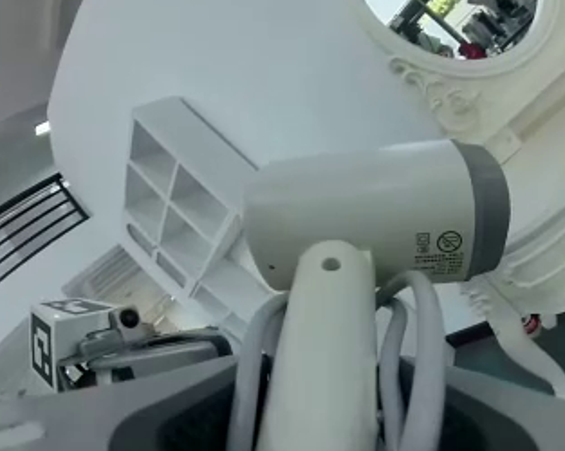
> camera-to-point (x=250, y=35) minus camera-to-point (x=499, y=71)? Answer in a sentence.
Depth difference is 0.386 meters.
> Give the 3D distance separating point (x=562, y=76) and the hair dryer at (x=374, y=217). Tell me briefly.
Around 0.749 meters, point to point.
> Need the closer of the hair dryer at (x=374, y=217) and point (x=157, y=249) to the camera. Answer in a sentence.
That's the hair dryer at (x=374, y=217).
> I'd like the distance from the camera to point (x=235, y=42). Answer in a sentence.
The camera is 0.973 meters from point (x=235, y=42).
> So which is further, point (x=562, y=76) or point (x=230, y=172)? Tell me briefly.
point (x=230, y=172)
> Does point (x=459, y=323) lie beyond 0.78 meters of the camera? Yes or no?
yes
